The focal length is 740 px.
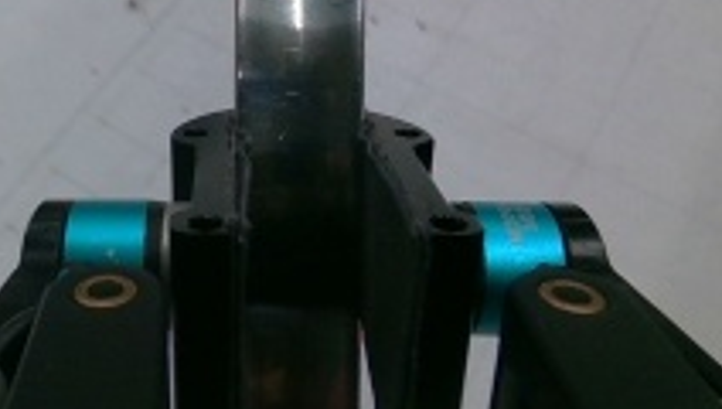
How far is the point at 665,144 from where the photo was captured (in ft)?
0.70

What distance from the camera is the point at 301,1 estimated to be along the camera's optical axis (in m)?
0.10

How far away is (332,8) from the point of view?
10.4 cm

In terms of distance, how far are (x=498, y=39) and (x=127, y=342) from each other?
18.3cm

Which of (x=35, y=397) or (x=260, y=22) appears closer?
(x=35, y=397)

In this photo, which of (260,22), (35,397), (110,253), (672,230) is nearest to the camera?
(35,397)

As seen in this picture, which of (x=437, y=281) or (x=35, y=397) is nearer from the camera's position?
(x=35, y=397)

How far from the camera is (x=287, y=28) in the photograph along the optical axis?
0.10 m

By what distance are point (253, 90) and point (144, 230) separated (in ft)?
0.10

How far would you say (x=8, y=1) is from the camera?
0.22m

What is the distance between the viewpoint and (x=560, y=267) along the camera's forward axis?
8.3 cm

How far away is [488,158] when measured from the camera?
20.8 cm

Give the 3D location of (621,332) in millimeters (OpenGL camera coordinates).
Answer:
(23, -11, -73)

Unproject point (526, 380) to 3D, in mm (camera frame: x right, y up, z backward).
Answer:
(15, -16, -74)

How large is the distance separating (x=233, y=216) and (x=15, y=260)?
0.421ft

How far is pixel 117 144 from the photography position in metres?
0.20

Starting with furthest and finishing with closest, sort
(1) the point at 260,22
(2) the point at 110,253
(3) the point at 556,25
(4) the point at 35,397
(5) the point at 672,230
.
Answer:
(3) the point at 556,25
(5) the point at 672,230
(1) the point at 260,22
(2) the point at 110,253
(4) the point at 35,397

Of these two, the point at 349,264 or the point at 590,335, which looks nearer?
the point at 590,335

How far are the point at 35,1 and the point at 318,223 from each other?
162 millimetres

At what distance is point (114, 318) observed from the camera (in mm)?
67

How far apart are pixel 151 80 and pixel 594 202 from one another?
0.12 metres

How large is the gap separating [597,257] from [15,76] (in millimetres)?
179

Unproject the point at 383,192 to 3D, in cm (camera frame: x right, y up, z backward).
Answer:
(0.2, 0.2, -9.4)
